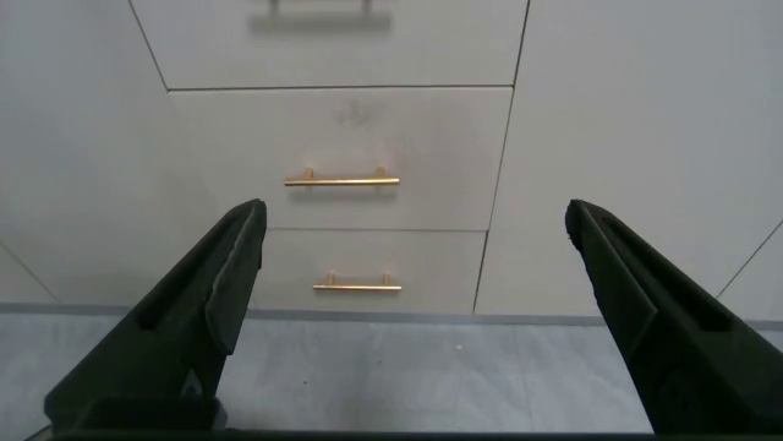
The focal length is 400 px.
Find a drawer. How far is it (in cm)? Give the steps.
Position in the image: (327, 42)
Edges: (149, 44), (519, 44)
Size in pixels = 519 - 149 = 370 px
Physical size: about 39.1 cm
Depth = focal length * physical size / size in pixels = 400 * 39.1 / 370 = 42.3 cm
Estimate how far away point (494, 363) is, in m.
0.74
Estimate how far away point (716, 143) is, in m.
0.48
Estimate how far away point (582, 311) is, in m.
0.74
